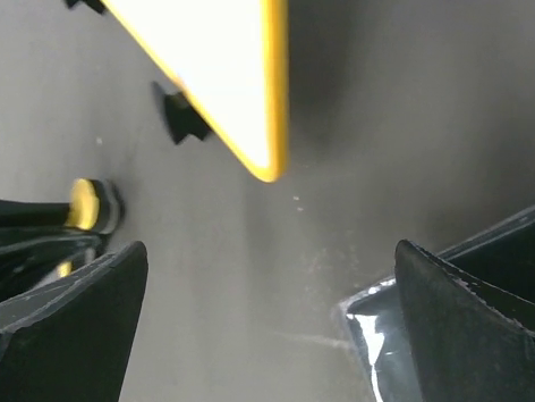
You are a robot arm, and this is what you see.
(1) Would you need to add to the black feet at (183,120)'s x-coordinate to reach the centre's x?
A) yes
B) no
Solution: A)
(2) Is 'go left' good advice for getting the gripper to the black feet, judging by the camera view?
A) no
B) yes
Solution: B)
